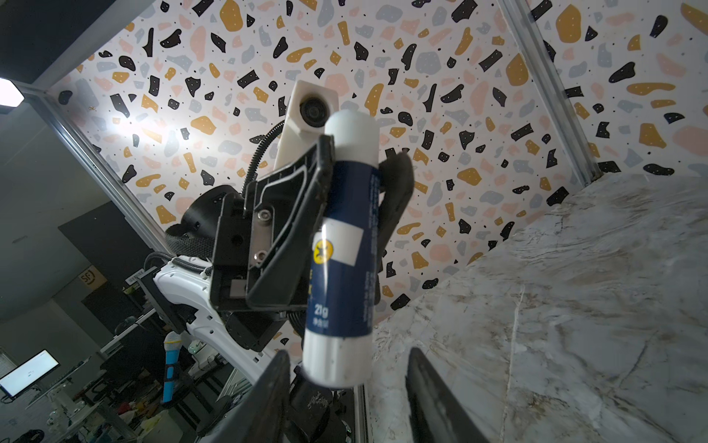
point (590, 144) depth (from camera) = 60.7 centimetres
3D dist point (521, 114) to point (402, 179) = 72.4 centimetres
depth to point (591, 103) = 55.3 centimetres
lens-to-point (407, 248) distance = 69.8 centimetres
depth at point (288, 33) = 62.0 centimetres
